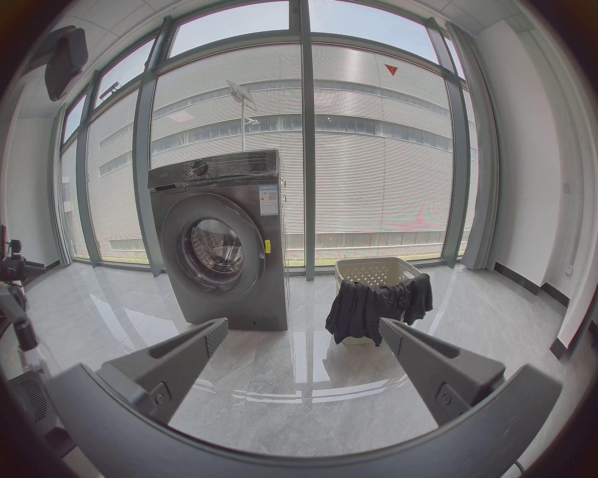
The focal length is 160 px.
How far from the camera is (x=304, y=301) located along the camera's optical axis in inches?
39.85

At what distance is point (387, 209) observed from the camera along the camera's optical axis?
1.252 metres

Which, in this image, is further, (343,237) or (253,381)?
(343,237)

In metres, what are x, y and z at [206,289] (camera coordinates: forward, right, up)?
(0.670, -0.429, -0.235)

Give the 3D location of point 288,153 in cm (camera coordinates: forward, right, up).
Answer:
(109.4, -8.0, 62.0)

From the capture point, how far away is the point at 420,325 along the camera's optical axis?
70.9 centimetres

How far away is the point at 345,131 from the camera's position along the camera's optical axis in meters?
1.059

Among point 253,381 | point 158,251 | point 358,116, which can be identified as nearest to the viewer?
point 253,381

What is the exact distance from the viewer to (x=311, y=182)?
1031 mm

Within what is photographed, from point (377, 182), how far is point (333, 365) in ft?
4.120

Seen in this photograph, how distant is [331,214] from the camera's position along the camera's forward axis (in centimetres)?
125.5

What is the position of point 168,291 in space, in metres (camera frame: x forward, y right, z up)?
(1.042, -1.045, -0.416)

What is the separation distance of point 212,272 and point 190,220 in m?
0.266

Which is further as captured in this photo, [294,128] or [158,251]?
[158,251]

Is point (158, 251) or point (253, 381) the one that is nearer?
point (253, 381)

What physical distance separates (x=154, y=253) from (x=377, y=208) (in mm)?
2050

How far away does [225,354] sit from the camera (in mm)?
609

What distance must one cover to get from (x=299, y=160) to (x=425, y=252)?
4.876 feet

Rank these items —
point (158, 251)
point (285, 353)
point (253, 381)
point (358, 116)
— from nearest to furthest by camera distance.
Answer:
point (253, 381)
point (285, 353)
point (358, 116)
point (158, 251)

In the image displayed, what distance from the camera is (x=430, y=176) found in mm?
1161

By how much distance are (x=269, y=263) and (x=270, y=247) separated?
6.9 centimetres

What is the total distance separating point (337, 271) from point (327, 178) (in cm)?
76.9

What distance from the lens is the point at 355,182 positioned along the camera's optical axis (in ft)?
3.873
